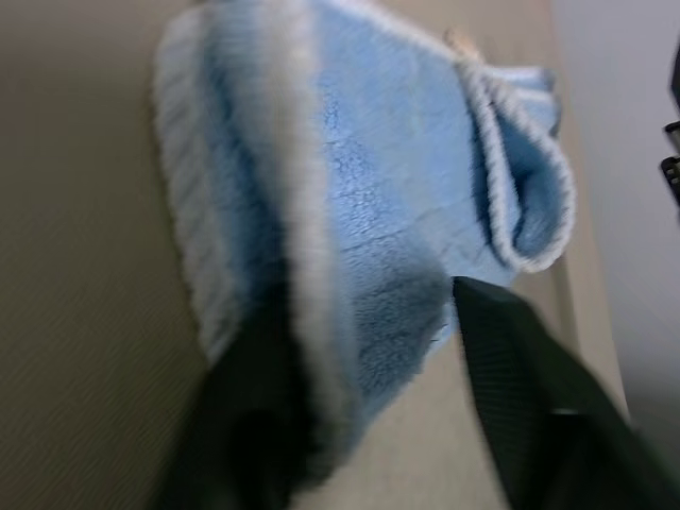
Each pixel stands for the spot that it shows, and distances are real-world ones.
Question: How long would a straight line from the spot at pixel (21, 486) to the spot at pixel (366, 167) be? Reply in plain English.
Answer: From the spot at pixel (21, 486) to the spot at pixel (366, 167) it is 8.8 centimeters.

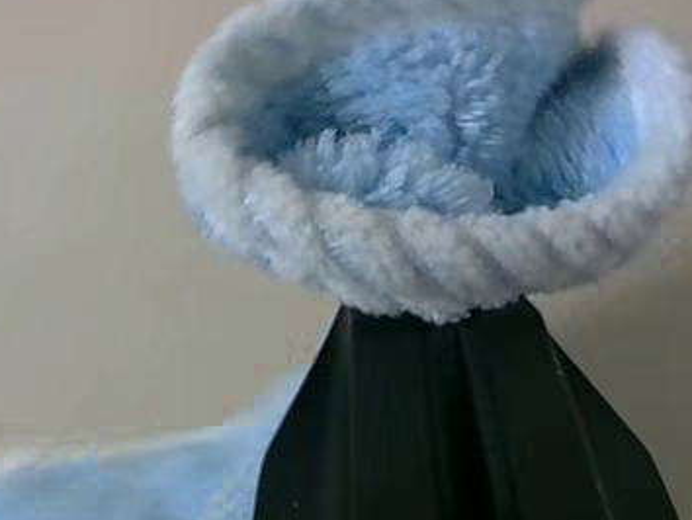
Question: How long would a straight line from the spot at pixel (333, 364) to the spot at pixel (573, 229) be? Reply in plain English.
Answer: From the spot at pixel (333, 364) to the spot at pixel (573, 229) it is 2.5 centimeters.

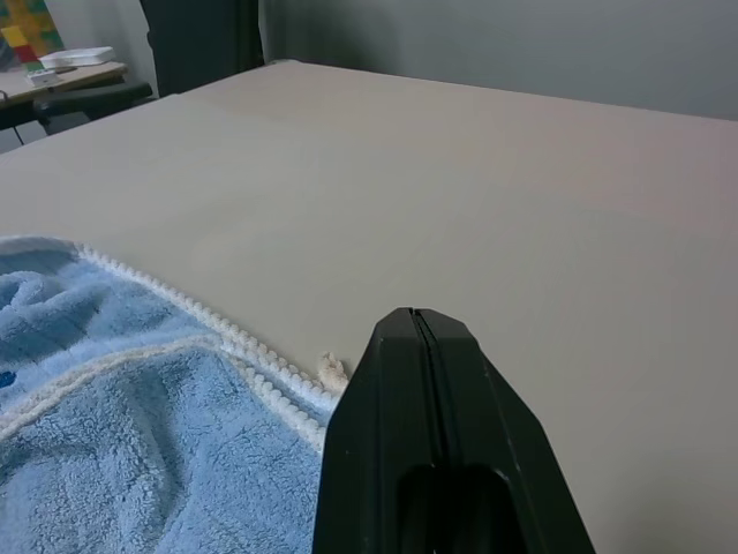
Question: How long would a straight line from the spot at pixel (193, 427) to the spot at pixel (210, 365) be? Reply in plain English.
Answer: From the spot at pixel (193, 427) to the spot at pixel (210, 365) it is 2.8 centimeters.

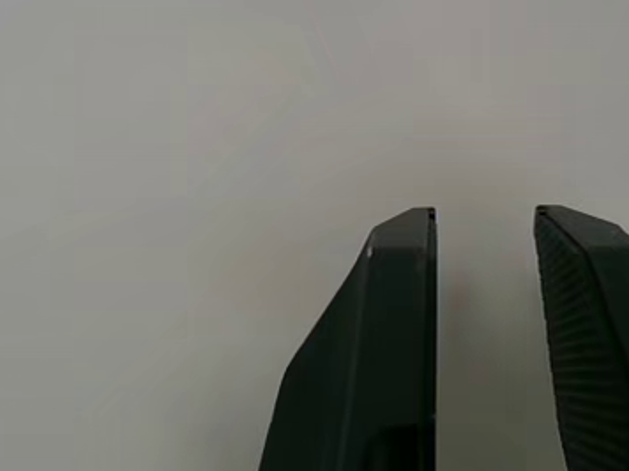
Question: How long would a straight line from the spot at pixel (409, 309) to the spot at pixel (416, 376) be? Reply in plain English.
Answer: From the spot at pixel (409, 309) to the spot at pixel (416, 376) it is 0.7 centimeters.

